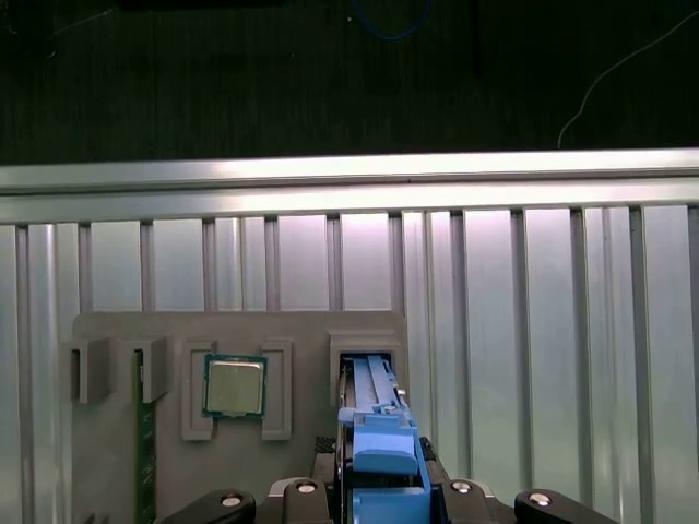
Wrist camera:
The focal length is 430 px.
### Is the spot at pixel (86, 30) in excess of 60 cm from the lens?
yes

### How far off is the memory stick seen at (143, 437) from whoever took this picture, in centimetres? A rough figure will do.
25

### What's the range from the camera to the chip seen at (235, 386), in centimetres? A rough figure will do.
25

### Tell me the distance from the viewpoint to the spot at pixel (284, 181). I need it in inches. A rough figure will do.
11

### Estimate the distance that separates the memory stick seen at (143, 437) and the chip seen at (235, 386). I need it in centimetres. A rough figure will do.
6

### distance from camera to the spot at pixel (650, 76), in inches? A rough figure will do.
44

